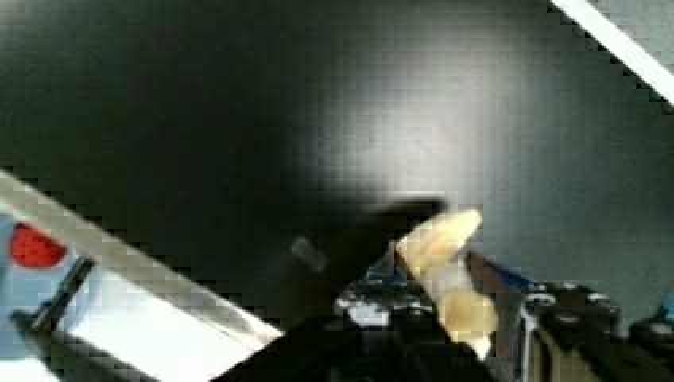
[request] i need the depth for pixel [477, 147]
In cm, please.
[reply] The camera is 18.3 centimetres from pixel [477, 147].
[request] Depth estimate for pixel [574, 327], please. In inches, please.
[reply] That's 4.3 inches.
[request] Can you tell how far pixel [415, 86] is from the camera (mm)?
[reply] Depth: 177 millimetres.
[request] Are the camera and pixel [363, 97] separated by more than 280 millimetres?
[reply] no
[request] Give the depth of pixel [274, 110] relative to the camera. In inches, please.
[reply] That's 6.8 inches.
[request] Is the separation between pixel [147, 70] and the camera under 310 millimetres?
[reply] yes
